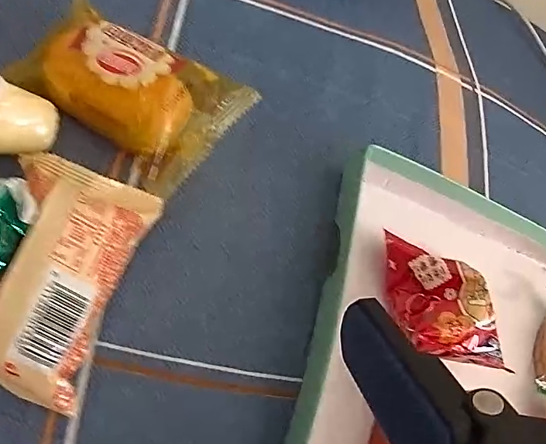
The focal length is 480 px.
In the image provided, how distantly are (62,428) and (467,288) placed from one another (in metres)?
0.199

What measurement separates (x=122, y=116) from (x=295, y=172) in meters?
0.101

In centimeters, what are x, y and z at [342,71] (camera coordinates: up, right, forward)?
(9.6, 4.9, 30.0)

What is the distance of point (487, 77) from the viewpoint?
1.218 feet

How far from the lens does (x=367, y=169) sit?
0.266 m

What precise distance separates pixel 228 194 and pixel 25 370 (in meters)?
0.130

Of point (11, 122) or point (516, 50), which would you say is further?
point (516, 50)

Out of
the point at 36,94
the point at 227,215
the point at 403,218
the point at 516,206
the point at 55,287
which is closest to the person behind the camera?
the point at 55,287

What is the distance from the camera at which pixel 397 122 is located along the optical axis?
1.001 feet

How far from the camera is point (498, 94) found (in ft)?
1.215

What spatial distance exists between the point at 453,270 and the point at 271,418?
11.3cm

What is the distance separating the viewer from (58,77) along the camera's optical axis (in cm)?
19.4

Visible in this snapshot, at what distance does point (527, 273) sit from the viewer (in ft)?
1.036

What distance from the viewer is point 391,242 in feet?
0.815

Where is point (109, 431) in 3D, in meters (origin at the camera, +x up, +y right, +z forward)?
(-0.092, -0.065, 0.183)

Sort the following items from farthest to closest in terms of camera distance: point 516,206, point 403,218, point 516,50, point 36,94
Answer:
point 516,50, point 516,206, point 403,218, point 36,94

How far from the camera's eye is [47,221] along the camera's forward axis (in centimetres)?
16.8

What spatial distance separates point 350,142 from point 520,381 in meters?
0.202

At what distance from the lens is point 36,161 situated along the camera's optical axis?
0.185 m

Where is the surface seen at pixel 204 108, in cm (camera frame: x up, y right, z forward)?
(5.3, -3.1, 21.8)

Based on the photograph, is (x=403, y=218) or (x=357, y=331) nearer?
(x=357, y=331)

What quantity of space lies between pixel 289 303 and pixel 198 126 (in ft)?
0.317

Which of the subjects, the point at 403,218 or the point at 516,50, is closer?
the point at 403,218
